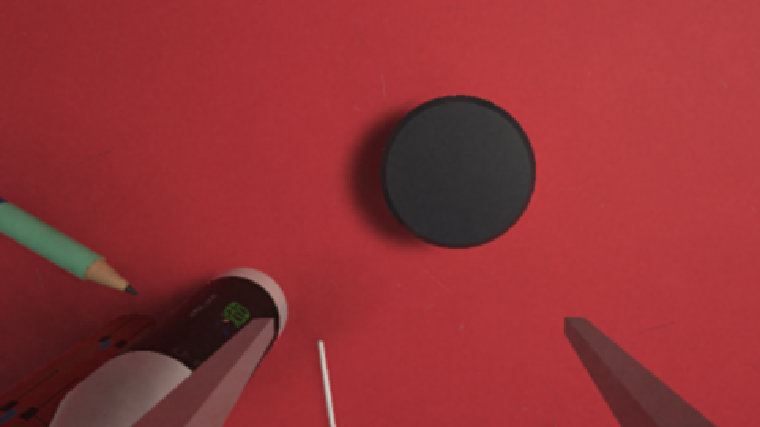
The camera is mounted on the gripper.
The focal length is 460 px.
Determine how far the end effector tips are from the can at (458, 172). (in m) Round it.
0.10
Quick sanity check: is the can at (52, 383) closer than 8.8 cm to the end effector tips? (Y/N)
N.
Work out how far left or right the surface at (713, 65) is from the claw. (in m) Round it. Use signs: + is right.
0.17
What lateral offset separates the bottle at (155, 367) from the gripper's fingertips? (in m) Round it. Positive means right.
-0.11
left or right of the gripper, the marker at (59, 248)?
left
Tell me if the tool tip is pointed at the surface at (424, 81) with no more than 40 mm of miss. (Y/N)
N.
